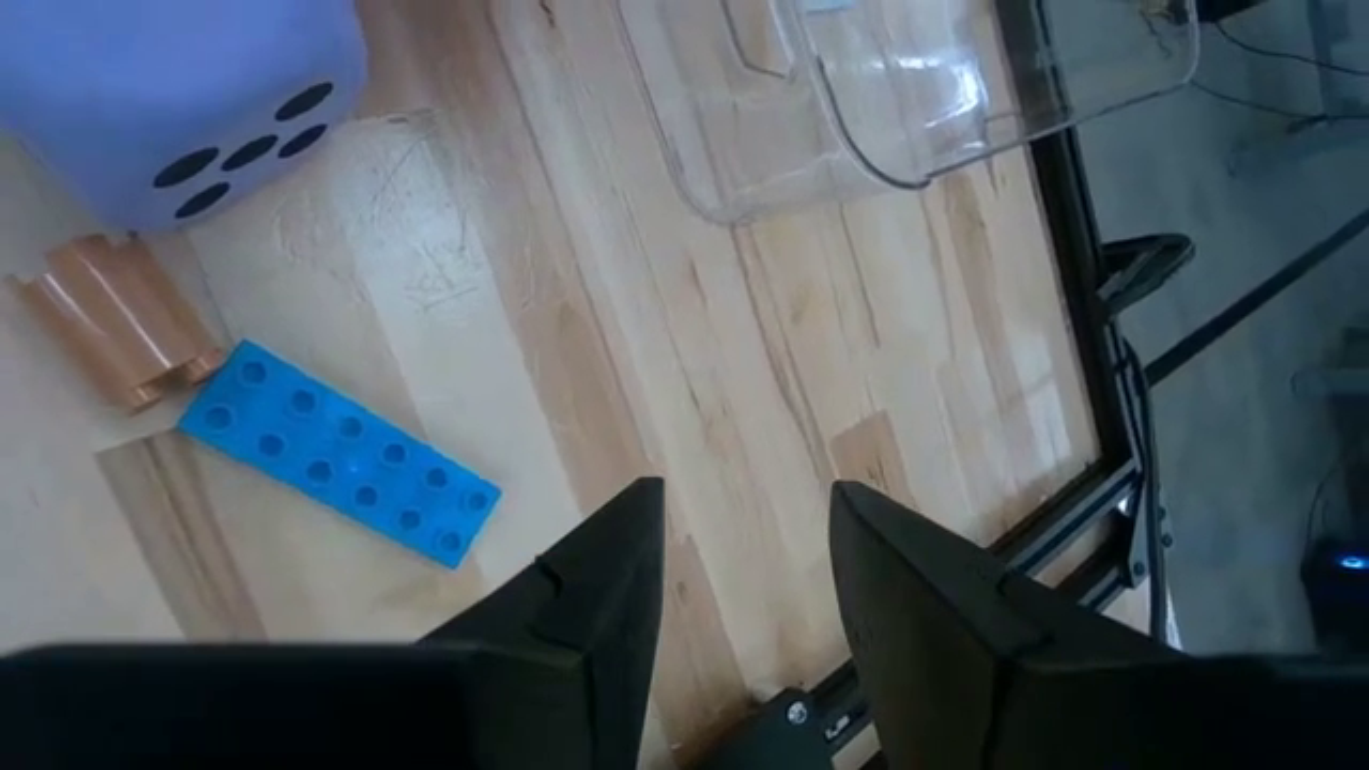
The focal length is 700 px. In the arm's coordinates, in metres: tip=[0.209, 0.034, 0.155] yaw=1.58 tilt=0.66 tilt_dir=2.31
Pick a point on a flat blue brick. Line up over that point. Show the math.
Flat blue brick: at (339, 454)
Going straight down, the gripper lands at: (478, 462)
Gap right in the picture ≈ -0.048 m
Gap up in the picture ≈ 0.003 m
Picture right, in the arm's axes = (cos(yaw), sin(yaw)) = (cos(1.58), sin(1.58)) = (-0.009, 1.000)
Picture up, in the arm's axes = (-sin(yaw), cos(yaw)) = (-1.000, -0.009)
Move = gap right × picture right + gap up × picture up = -0.048 × (-0.009, 1.000) + 0.003 × (-1.000, -0.009) = (-0.003, -0.048) m
Goal = tip + move = (0.209, 0.034) + (-0.003, -0.048) = (0.206, -0.014) m
Distance to move = √((-0.003)² + (-0.048)²) = 0.048 m
Lined up before moving (within 0.02 m)? 0.048 ≥ 0.02, so no
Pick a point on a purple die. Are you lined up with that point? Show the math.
Purple die: at (185, 86)
Going straight down, the gripper lands at: (478, 462)
Gap right in the picture ≈ -0.085 m
Gap up in the picture ≈ 0.086 m
Picture right, in the arm's axes = (cos(yaw), sin(yaw)) = (cos(1.58), sin(1.58)) = (-0.009, 1.000)
Picture up, in the arm's axes = (-sin(yaw), cos(yaw)) = (-1.000, -0.009)
Move = gap right × picture right + gap up × picture up = -0.085 × (-0.009, 1.000) + 0.086 × (-1.000, -0.009) = (-0.085, -0.086) m
Goal = tip + move = (0.209, 0.034) + (-0.085, -0.086) = (0.124, -0.052) m
Distance to move = √((-0.085)² + (-0.086)²) = 0.121 m
Lined up (within 0.02 m)? 0.121 ≥ 0.02, so no
